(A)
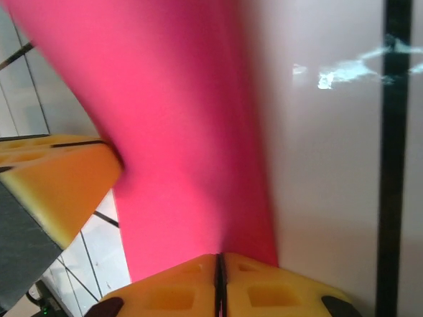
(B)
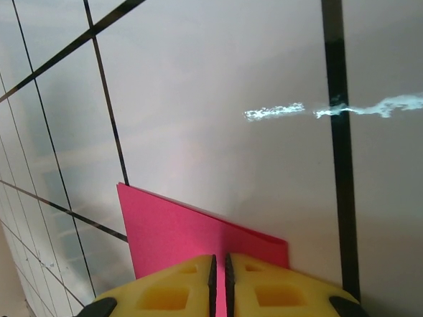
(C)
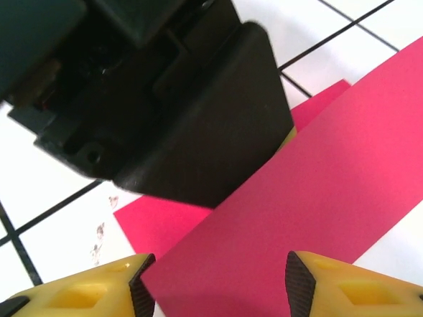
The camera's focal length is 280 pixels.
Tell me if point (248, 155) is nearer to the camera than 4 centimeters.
No
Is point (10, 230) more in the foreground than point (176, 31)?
No
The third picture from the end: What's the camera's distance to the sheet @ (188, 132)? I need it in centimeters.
8.2 centimeters
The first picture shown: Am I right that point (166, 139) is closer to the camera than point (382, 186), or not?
No
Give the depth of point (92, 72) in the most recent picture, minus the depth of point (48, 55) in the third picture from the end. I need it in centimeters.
-7.6 centimeters
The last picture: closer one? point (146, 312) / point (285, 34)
Point (146, 312)
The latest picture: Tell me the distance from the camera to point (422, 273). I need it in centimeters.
14.7 centimeters
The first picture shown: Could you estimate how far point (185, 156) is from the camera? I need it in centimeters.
8.7 centimeters
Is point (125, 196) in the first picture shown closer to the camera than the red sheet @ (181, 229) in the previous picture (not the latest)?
No
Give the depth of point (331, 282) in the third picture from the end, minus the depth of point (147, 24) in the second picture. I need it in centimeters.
-2.9 centimeters
